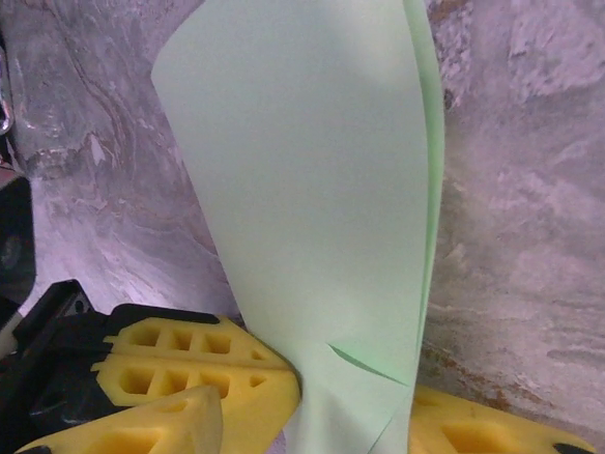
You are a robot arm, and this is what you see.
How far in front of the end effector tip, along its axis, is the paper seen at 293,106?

0.042 m

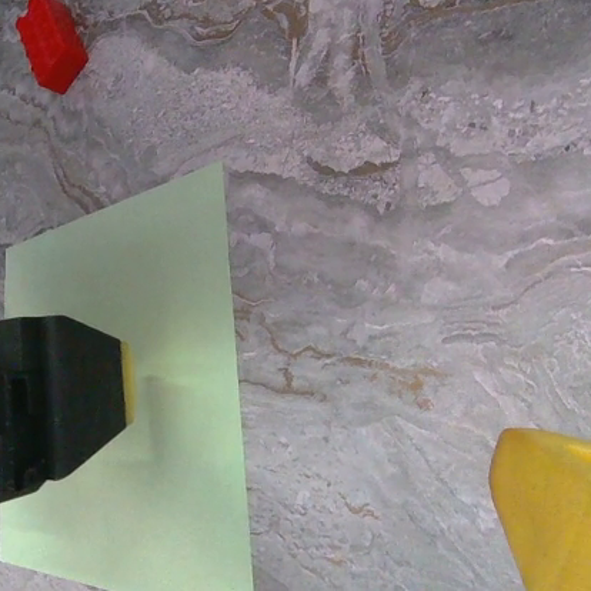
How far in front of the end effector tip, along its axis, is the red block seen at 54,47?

0.297 m

